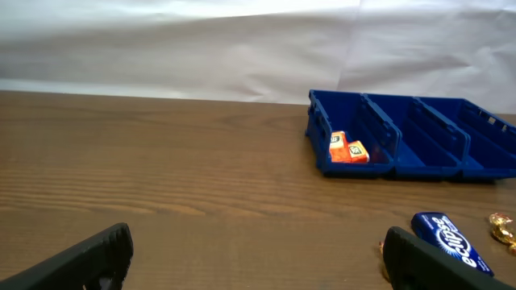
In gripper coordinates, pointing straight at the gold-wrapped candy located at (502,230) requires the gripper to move down.
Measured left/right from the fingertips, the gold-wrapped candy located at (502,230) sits 28.6 cm right.
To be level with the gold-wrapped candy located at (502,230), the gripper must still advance 17.8 cm.
